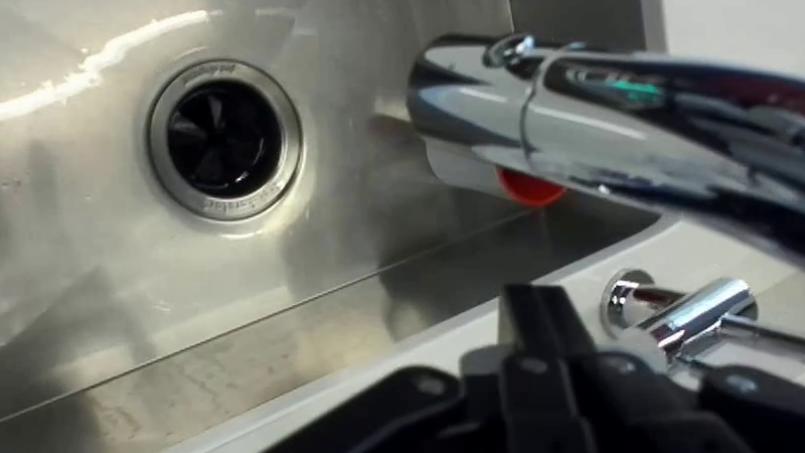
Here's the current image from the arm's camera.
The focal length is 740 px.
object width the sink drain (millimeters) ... 114
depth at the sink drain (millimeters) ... 552
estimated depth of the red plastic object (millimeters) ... 583
